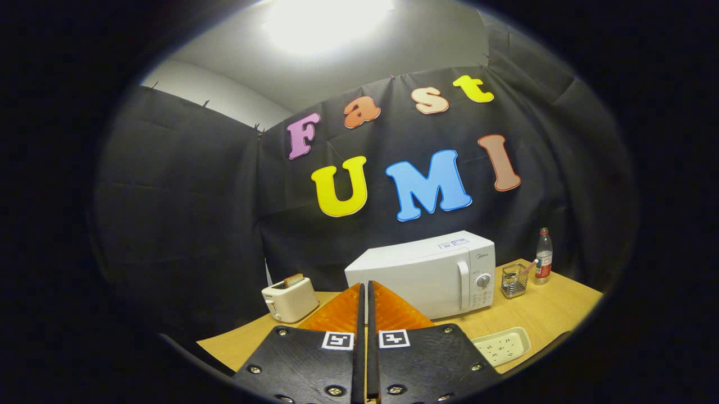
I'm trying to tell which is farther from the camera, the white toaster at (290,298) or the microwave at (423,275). The white toaster.
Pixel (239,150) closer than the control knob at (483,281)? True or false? False.
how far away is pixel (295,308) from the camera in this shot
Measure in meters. Approximately 0.520 m.
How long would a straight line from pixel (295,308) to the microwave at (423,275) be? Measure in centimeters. Approximately 45.6 cm.
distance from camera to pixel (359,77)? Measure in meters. Approximately 1.769 m.
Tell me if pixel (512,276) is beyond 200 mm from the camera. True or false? True.
